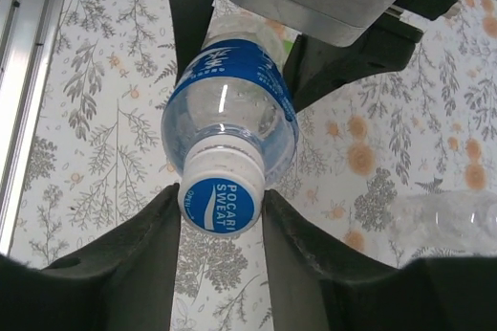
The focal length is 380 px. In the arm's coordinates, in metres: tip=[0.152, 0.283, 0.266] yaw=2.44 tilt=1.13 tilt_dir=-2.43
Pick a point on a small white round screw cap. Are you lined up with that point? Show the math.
Small white round screw cap: at (222, 191)
Spot straight below the gripper: (221, 197)
Offset right in the image ≈ -0.007 m
Offset up in the image ≈ -0.001 m
Image right, in the arm's axes = (cos(yaw), sin(yaw)) = (cos(2.44), sin(2.44)) = (-0.764, 0.645)
Image up, in the arm's axes = (-sin(yaw), cos(yaw)) = (-0.645, -0.764)
Move = offset right × image right + offset up × image up = -0.007 × (-0.764, 0.645) + (-0.001) × (-0.645, -0.764) = (0.006, -0.004) m
New position = tip + move = (0.152, 0.283) + (0.006, -0.004) = (0.158, 0.279) m
Distance to move = √(0.006² + (-0.004)²) = 0.007 m
Lined up (within 0.02 m)? 0.007 < 0.02, so yes
